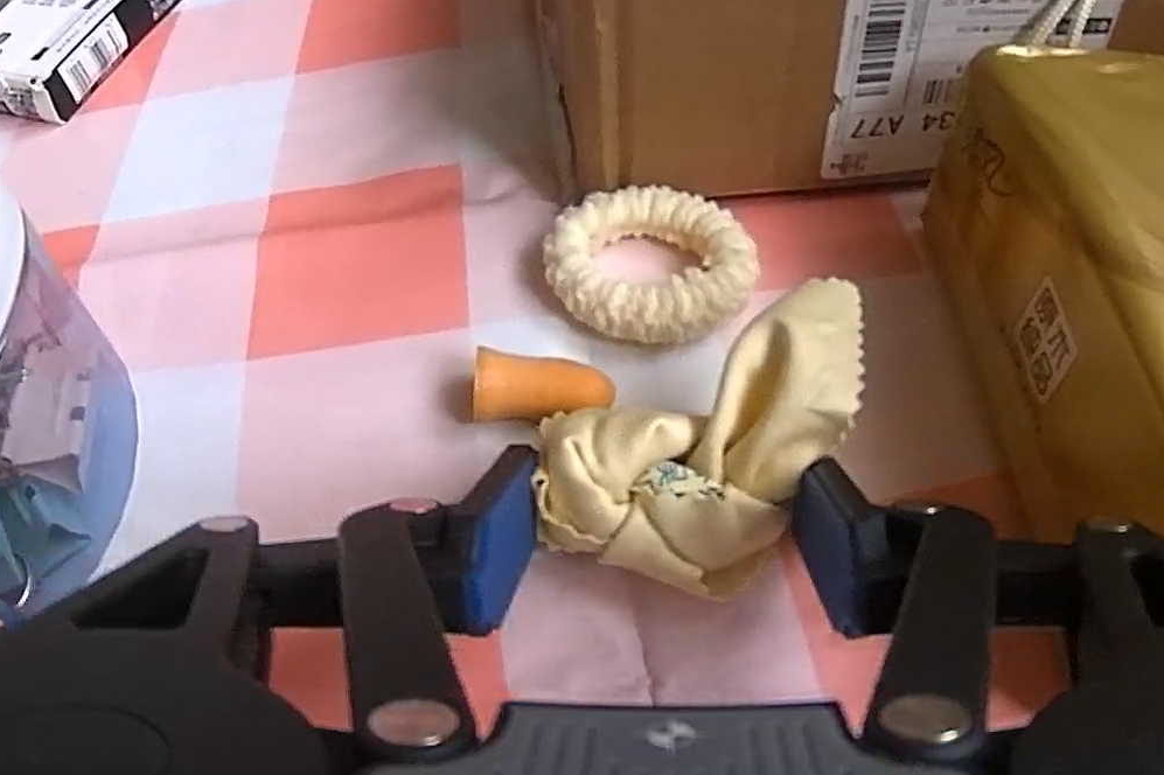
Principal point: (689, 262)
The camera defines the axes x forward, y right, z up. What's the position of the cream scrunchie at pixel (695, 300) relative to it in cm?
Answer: [19.1, 0.5, -0.8]
